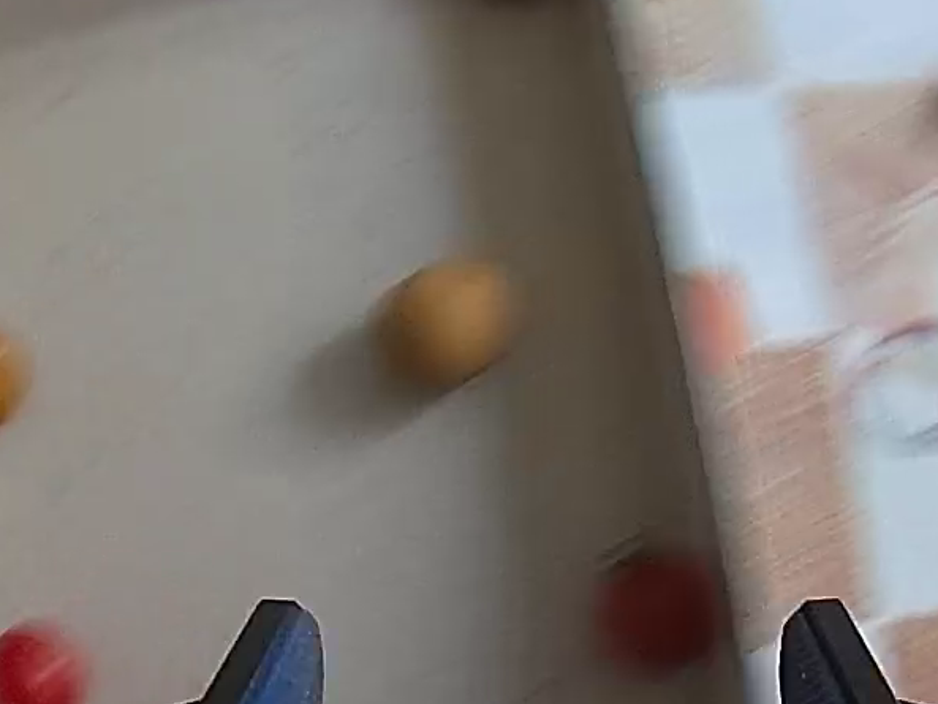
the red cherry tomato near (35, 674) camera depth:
17 centimeters
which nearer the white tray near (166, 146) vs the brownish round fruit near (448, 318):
the brownish round fruit
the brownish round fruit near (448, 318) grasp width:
3 centimeters
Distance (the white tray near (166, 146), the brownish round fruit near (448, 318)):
9 centimeters
